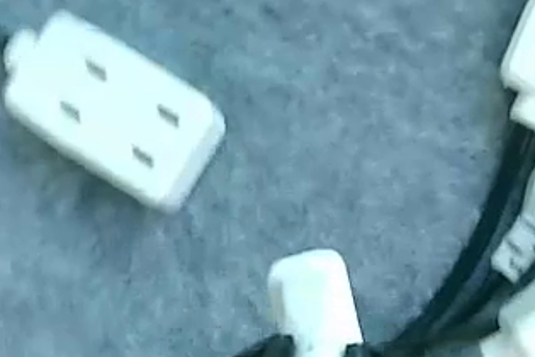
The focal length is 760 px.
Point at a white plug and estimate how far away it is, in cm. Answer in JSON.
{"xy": [313, 311], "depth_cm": 13.5}
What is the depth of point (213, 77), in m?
0.209
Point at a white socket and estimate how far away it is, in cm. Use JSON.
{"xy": [111, 109], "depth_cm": 18.9}
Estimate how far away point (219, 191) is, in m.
0.208
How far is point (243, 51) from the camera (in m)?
0.210
